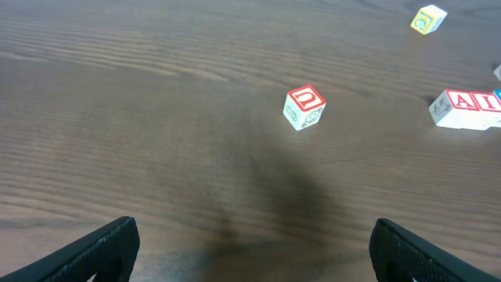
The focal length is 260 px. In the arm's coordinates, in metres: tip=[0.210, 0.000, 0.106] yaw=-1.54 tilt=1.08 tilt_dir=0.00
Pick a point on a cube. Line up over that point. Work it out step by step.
Cube: at (455, 109)
Spot straight below the gripper: (238, 276)
Offset right in the image ≈ 0.223 m
Offset up in the image ≈ 0.158 m
Image right, in the arm's axes = (cos(yaw), sin(yaw)) = (cos(-1.54), sin(-1.54)) = (0.031, -1.000)
Image up, in the arm's axes = (-sin(yaw), cos(yaw)) = (1.000, 0.031)
Move = offset right · image right + offset up · image up = 0.223 · (0.031, -1.000) + 0.158 · (1.000, 0.031) = (0.165, -0.218) m
New position = tip + move = (0.210, 0.000) + (0.165, -0.218) = (0.375, -0.218) m
Length of the move = √(0.165² + (-0.218)²) = 0.273 m
Lined up to begin with (within 0.02 m)? 0.273 ≥ 0.02, so no
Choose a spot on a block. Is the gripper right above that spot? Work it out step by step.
Block: at (305, 102)
Spot straight below the gripper: (238, 276)
Offset right in the image ≈ 0.060 m
Offset up in the image ≈ 0.153 m
Image right, in the arm's axes = (cos(yaw), sin(yaw)) = (cos(-1.54), sin(-1.54)) = (0.031, -1.000)
Image up, in the arm's axes = (-sin(yaw), cos(yaw)) = (1.000, 0.031)
Move = offset right · image right + offset up · image up = 0.060 · (0.031, -1.000) + 0.153 · (1.000, 0.031) = (0.155, -0.055) m
New position = tip + move = (0.210, 0.000) + (0.155, -0.055) = (0.365, -0.055) m
Length of the move = √(0.155² + (-0.055)²) = 0.164 m
Lined up (within 0.02 m)? 0.164 ≥ 0.02, so no
